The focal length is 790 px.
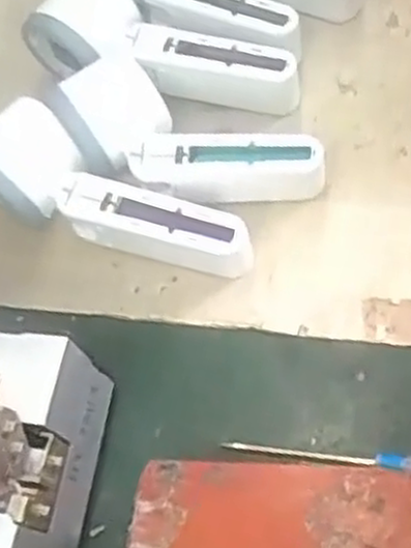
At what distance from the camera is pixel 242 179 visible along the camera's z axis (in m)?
0.422

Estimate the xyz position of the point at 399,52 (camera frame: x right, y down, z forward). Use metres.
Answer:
(0.118, -0.135, 0.462)

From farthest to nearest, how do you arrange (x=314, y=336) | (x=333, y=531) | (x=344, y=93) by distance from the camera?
(x=344, y=93) → (x=314, y=336) → (x=333, y=531)

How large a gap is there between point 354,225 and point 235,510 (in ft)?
0.548

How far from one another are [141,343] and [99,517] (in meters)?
0.086

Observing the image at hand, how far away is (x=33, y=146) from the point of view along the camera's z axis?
44.0 centimetres

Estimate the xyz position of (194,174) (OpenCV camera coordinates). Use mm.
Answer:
(-6, -54, 422)

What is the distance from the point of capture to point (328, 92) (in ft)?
1.544

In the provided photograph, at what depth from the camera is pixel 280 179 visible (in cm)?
42.1

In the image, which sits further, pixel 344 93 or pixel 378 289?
pixel 344 93

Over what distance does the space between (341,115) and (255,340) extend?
5.80 inches

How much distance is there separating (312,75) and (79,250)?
176mm

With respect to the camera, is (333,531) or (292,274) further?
(292,274)

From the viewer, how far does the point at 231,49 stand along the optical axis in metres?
0.447

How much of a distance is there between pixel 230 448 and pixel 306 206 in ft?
0.449

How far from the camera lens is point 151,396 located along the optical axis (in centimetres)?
41.9

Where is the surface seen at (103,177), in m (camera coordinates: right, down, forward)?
(-0.054, -0.052, 0.428)

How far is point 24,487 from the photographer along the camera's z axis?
34.0 cm

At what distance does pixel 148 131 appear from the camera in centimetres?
43.2

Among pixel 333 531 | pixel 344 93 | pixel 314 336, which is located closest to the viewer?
pixel 333 531

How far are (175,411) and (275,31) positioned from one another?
220 mm

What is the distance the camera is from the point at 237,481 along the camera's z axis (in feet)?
1.164
